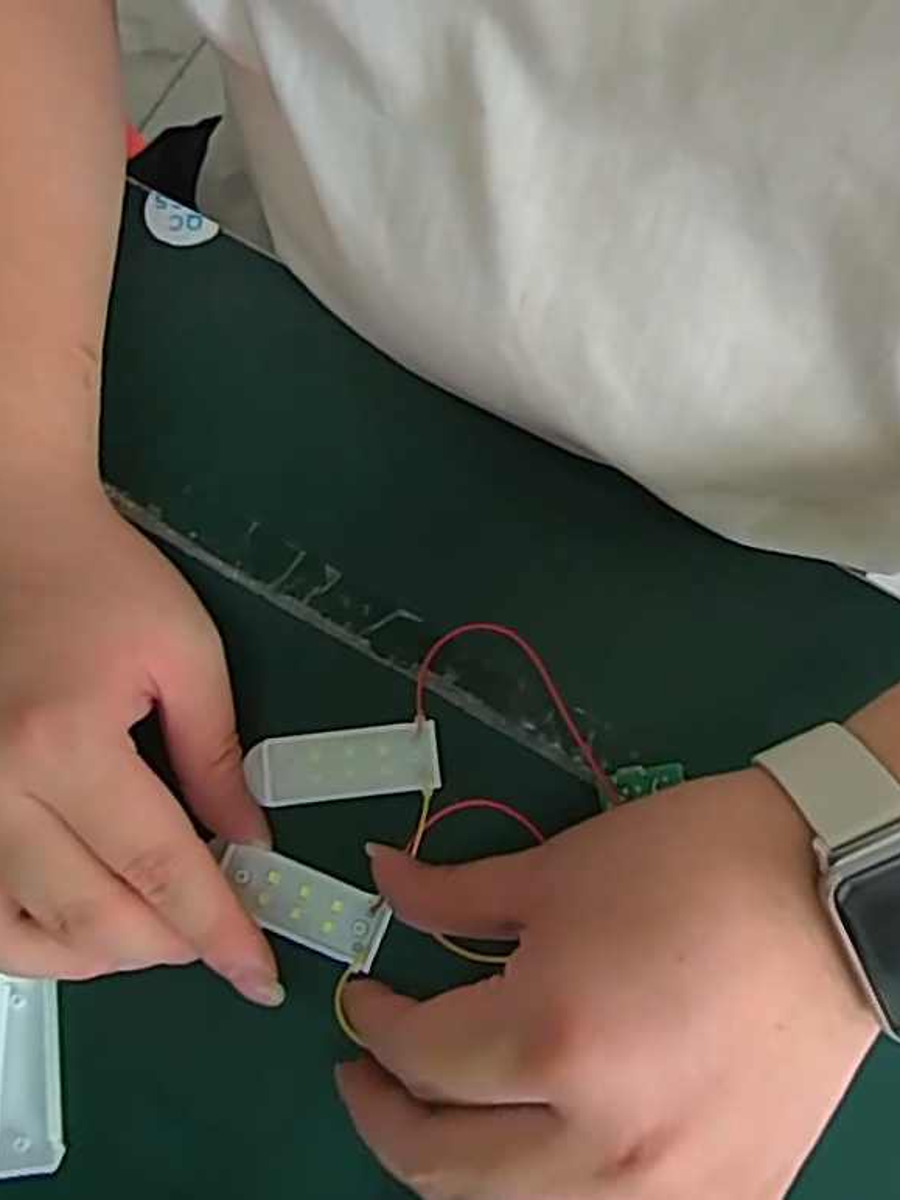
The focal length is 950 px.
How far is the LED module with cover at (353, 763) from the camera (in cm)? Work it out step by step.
Opposite edges: (244, 778), (438, 756)
Actual span ≈ 5.8 cm
Apparent span = √((438 − 244)² + (778 − 756)²) = 195 px
Depth = focal length × actual span / apparent span = 950 × 5.8 / 195 = 28.3 cm
